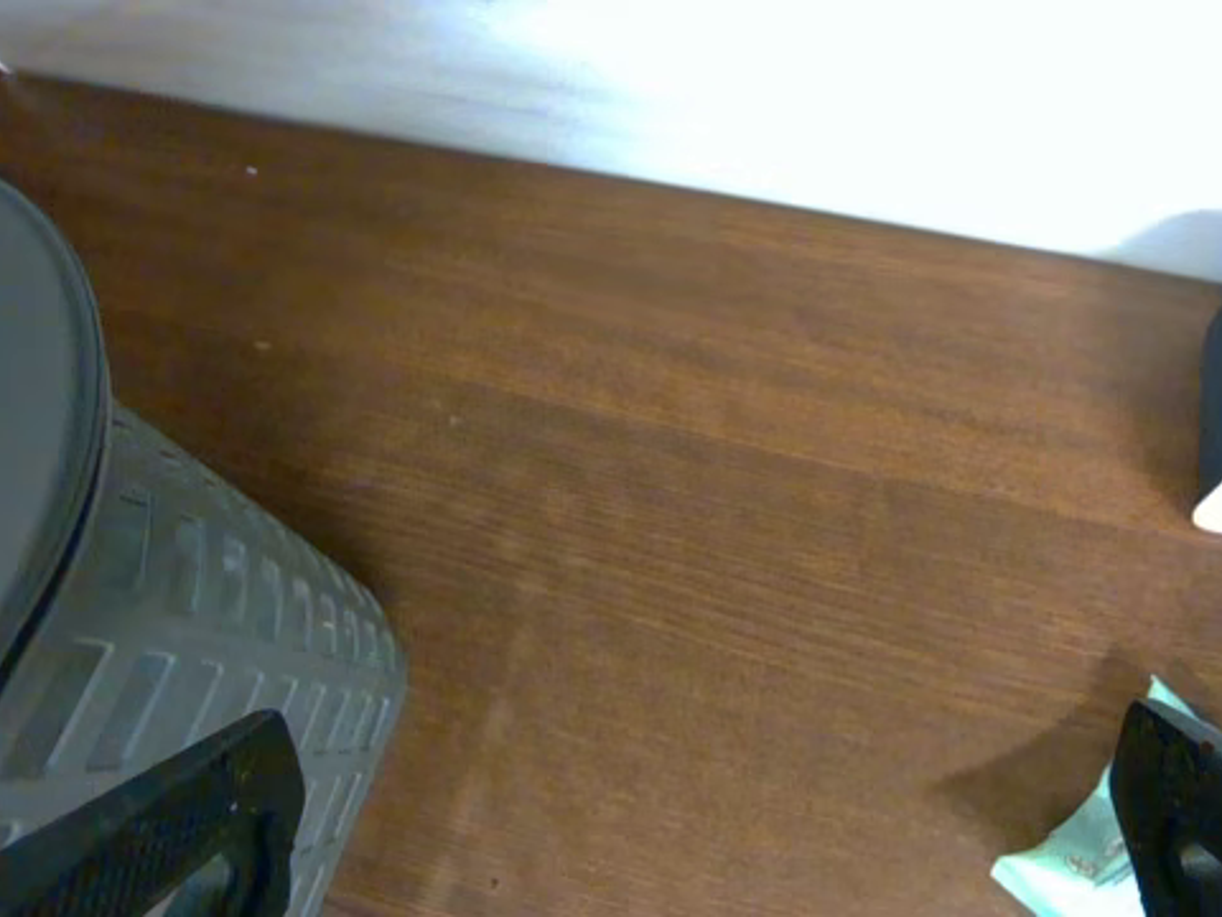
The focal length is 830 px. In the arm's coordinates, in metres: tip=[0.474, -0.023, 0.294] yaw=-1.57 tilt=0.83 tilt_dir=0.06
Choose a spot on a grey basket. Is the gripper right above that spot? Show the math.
Grey basket: pixel (126, 612)
Where the gripper would land: (746, 776)
Error right in the image ≈ -0.138 m
Error up in the image ≈ 0.031 m
Image right, in the arm's axes = (cos(yaw), sin(yaw)) = (cos(-1.57), sin(-1.57)) = (0.001, -1.000)
Image up, in the arm's axes = (-sin(yaw), cos(yaw)) = (1.000, 0.001)
Move = error right · image right + error up · image up = -0.138 · (0.001, -1.000) + 0.031 · (1.000, 0.001) = (0.031, 0.138) m
New position = tip + move = (0.474, -0.023) + (0.031, 0.138) = (0.505, 0.115) m
Length of the move = √(0.031² + 0.138²) = 0.141 m
Lined up (within 0.02 m)? 0.141 ≥ 0.02, so no
